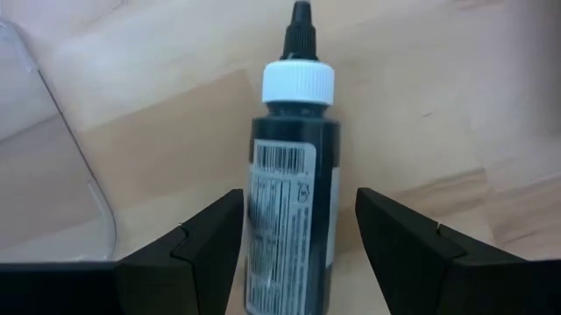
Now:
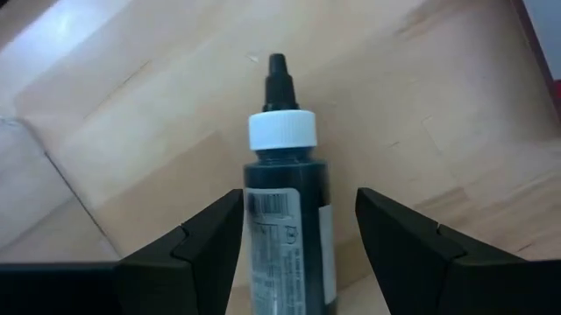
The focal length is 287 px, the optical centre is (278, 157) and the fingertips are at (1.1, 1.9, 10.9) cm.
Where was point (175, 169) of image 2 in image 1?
[185, 103]
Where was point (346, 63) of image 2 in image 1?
[388, 24]
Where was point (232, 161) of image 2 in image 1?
[249, 105]
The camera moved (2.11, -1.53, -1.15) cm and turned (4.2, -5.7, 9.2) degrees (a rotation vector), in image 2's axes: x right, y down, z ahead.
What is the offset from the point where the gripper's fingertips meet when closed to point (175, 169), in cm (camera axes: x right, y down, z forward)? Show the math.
In image 1: (185, 103)
Lens distortion: small
With the camera's turn undone = (185, 103) rotated by (-4.2, 5.7, -9.2) degrees = (211, 138)
Parallax in x = 211 − 175 = 36 px
Pixels from centre = 211 − 278 = -67 px
Depth = (focal length × move right − pixels from centre × move ahead) ÷ parallax = (287 × 2.11 − (-67) × (-1.15)) ÷ 36 = (605.57 − 77.05) ÷ 36 = 528.52 ÷ 36 = 14.7 cm
Right of the camera = (x − centre x) × depth ÷ focal length = (175 − 278) × 14.7 ÷ 287 = -5.3 cm
Down from the camera = (y − centre y) × depth ÷ focal length = (169 − 157) × 14.7 ÷ 287 = 0.6 cm
From the fingertips = (right, down, depth) − fingertips = (-5.3, 0.6, 14.7) − (1.1, 1.9, 10.9) = (-6.4, -1.3, 3.8) cm
Is that point where the fingertips would close? no
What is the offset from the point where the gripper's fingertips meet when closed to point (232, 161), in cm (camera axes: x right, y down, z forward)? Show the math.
In image 1: (249, 105)
Lens distortion: small
With the camera's turn undone = (249, 105) rotated by (-4.2, 5.7, -9.2) degrees = (272, 130)
Parallax in x = 272 − 232 = 40 px
Pixels from centre = 272 − 278 = -6 px
Depth = (focal length × move right − pixels from centre × move ahead) ÷ parallax = (287 × 2.11 − (-6) × (-1.15)) ÷ 40 = (605.57 − 6.9) ÷ 40 = 598.67 ÷ 40 = 15.0 cm
Right of the camera = (x − centre x) × depth ÷ focal length = (232 − 278) × 15.0 ÷ 287 = -2.4 cm
Down from the camera = (y − centre y) × depth ÷ focal length = (161 − 157) × 15.0 ÷ 287 = 0.2 cm
From the fingertips = (right, down, depth) − fingertips = (-2.4, 0.2, 15.0) − (1.1, 1.9, 10.9) = (-3.5, -1.7, 4.1) cm
Is that point where the fingertips would close? no
